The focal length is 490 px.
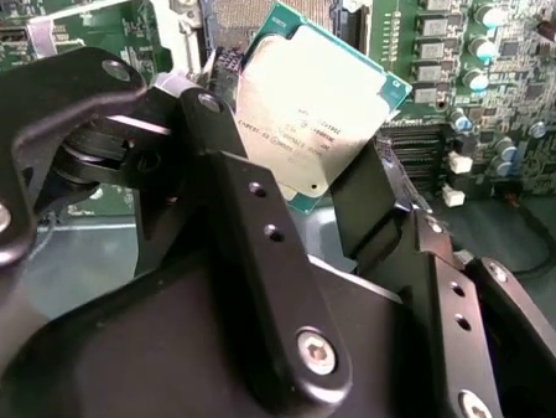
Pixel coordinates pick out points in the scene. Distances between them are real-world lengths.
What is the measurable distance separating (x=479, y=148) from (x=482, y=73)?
0.146 feet

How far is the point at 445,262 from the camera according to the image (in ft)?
0.361

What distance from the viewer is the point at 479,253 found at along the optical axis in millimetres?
240

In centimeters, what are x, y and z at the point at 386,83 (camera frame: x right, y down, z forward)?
(3.2, -3.6, 14.4)

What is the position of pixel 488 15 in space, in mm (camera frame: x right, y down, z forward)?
(88, -81, 206)

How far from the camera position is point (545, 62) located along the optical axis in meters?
0.226

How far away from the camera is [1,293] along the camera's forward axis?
6.3cm

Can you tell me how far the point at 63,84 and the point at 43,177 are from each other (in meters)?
0.018

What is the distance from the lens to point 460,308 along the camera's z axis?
0.314 ft

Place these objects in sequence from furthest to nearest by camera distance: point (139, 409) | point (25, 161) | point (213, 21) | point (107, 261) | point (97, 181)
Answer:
point (107, 261)
point (213, 21)
point (97, 181)
point (25, 161)
point (139, 409)

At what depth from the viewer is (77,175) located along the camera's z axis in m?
0.102

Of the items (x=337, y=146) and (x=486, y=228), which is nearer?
(x=337, y=146)

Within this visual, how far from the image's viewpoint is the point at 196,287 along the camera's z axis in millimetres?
75

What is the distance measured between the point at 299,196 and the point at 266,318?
10.1cm

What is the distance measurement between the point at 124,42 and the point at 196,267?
0.554ft

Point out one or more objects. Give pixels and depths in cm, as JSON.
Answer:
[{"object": "cpu", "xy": [308, 112], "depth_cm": 14.6}]

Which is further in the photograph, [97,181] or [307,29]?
[307,29]

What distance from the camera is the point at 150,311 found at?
6.7cm
